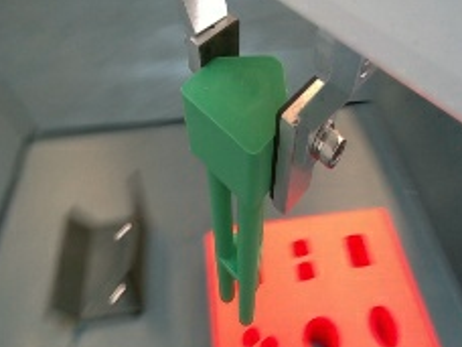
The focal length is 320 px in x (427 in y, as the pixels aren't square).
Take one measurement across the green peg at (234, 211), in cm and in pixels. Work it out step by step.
Actual size ≈ 14.2 cm
Opposite edges: (234, 57), (234, 295)
Apparent size = 295 − 57 = 238 px
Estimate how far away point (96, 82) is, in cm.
57.1
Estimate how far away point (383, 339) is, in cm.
36.1
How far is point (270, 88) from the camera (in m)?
0.14
